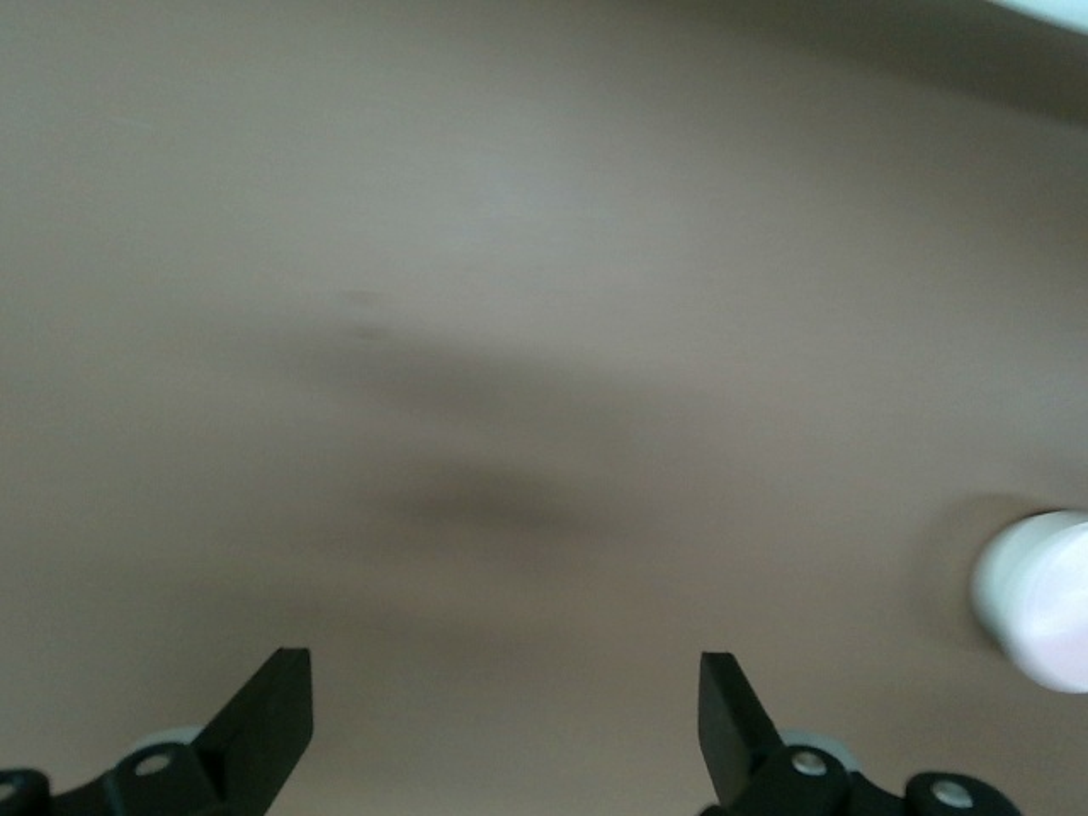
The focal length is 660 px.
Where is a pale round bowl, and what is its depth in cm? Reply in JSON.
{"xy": [1037, 600], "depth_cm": 44.8}
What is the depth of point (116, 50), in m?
0.361
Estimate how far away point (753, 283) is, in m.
0.416
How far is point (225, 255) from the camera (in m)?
0.390
